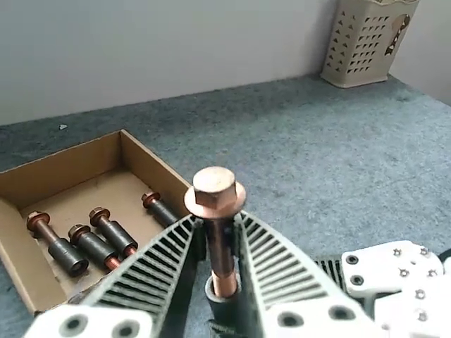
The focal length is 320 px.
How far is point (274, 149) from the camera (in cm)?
44.1
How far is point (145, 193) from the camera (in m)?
0.35
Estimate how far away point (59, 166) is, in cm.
32.4
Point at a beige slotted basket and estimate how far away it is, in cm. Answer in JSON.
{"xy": [362, 43], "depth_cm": 56.0}
